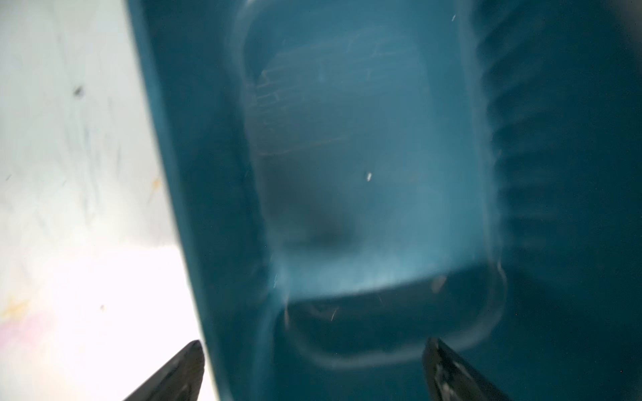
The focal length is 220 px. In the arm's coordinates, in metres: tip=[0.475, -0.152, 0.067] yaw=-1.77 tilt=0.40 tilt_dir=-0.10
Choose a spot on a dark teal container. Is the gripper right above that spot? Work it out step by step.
Dark teal container: at (402, 149)
Spot straight below the gripper: (314, 295)
Offset right in the picture ≈ 0.052 m
Offset up in the picture ≈ 0.086 m
Picture right, in the arm's axes = (cos(yaw), sin(yaw)) = (cos(-1.77), sin(-1.77)) = (-0.198, -0.980)
Picture up, in the arm's axes = (-sin(yaw), cos(yaw)) = (0.980, -0.198)
Move = offset right · picture right + offset up · picture up = 0.052 · (-0.198, -0.980) + 0.086 · (0.980, -0.198) = (0.074, -0.068) m
Target = tip + move = (0.475, -0.152) + (0.074, -0.068) = (0.549, -0.220) m
Distance to move = √(0.074² + (-0.068)²) = 0.100 m
Lined up (within 0.02 m)? 0.100 ≥ 0.02, so no
